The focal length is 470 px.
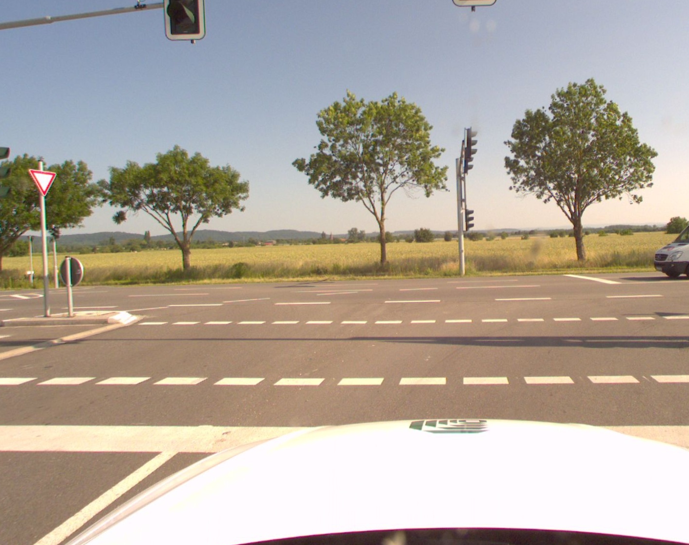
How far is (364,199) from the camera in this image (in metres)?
34.5

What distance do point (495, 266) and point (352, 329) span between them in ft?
83.6

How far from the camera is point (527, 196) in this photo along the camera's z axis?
3178cm

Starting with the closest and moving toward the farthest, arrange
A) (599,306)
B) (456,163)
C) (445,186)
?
(599,306)
(456,163)
(445,186)

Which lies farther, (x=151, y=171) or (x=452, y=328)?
(x=151, y=171)

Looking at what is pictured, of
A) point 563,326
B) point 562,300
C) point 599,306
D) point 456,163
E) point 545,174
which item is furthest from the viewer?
point 545,174

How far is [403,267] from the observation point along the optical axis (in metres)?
33.5

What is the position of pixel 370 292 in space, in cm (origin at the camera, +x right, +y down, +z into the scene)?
(97, 66, 1588)

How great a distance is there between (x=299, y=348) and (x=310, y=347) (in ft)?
0.51

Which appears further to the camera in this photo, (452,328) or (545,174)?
(545,174)

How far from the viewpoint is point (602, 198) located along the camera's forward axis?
3397cm

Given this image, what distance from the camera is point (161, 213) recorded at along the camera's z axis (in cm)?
4059

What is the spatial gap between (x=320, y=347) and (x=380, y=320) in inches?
95.8

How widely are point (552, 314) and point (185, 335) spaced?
685 centimetres

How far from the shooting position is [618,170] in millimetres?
32189

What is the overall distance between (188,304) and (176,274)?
23070 millimetres

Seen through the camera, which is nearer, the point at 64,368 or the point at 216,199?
the point at 64,368

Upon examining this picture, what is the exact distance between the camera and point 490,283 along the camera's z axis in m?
17.7

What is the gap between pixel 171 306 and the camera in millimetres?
14318

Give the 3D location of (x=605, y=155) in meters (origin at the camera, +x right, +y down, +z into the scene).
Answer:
(18.98, -8.38, 31.12)

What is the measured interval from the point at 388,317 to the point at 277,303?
15.6 feet

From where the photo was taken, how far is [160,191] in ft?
129

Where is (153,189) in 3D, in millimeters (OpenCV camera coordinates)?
(-13505, -6162, 38086)
